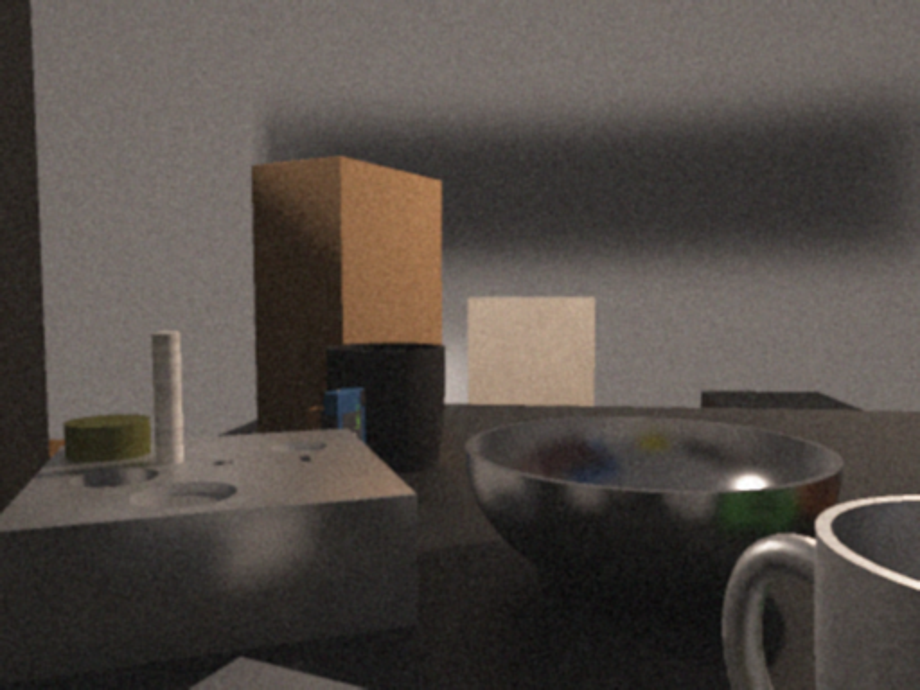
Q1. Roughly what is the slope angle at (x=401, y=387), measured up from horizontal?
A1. 89°.

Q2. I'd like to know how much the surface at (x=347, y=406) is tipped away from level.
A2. 90°.

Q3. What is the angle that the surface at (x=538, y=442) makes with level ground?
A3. 81°.

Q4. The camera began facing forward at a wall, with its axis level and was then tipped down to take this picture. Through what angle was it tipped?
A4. 4°.

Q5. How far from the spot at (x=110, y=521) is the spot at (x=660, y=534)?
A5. 0.203 metres.

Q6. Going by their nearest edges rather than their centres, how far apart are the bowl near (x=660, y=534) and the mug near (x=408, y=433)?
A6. 0.156 metres.

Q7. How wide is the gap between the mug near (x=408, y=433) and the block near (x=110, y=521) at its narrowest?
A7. 0.108 metres.

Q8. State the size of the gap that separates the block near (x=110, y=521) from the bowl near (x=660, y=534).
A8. 0.033 metres.

